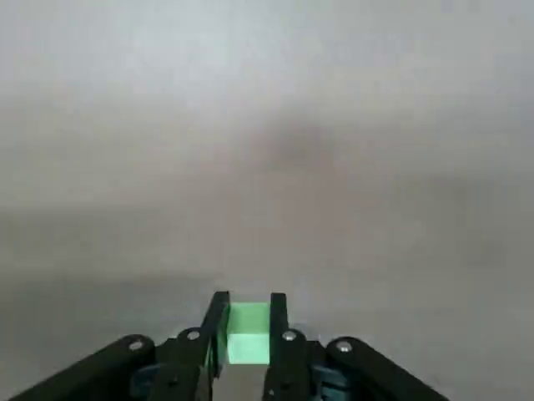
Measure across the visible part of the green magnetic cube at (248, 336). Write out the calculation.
Real size ≈ 2.5 cm
Endpoints: (248, 302), (248, 363)
Size in pixels = 363 - 302 = 61 px
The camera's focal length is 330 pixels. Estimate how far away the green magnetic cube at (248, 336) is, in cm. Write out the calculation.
Distance = focal length · real size / size in pixels = 330 · 2.5 / 61 = 13.5 cm
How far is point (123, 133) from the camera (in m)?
0.209
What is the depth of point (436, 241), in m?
0.209
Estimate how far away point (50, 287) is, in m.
0.252
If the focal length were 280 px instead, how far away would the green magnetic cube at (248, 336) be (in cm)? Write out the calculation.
Distance = focal length · real size / size in pixels = 280 · 2.5 / 61 = 11.5 cm
